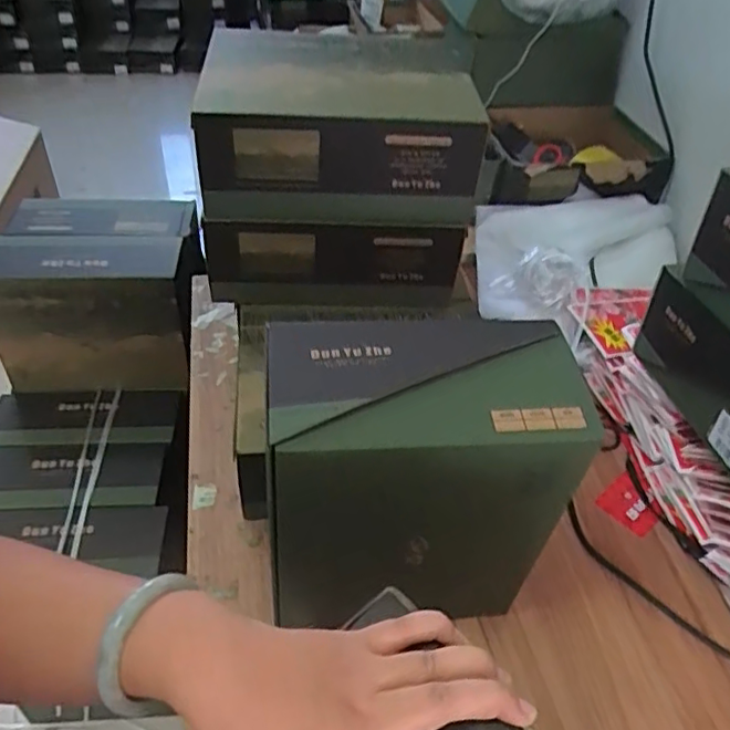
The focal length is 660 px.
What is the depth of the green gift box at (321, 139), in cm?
84.1
